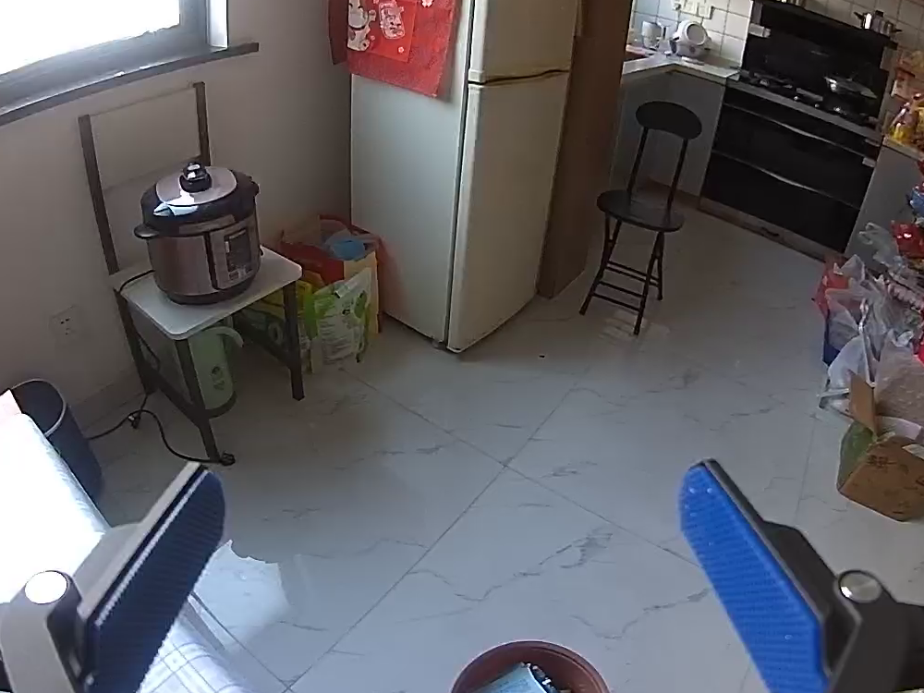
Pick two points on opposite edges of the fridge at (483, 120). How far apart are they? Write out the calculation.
True size: about 64.2 cm
Endpoints: (351, 100), (561, 132)
Apparent size = sqrt((561 - 351)^2 + (132 - 100)^2) = 212 px
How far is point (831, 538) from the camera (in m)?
1.241
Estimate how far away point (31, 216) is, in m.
1.066
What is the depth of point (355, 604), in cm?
109.5
